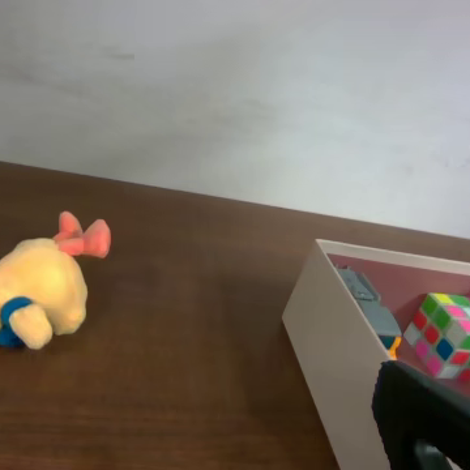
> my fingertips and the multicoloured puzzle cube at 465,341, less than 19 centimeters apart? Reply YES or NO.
NO.
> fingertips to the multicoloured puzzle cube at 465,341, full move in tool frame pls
Right: 24.5 centimeters, down: 16.6 centimeters, forward: 21.2 centimeters.
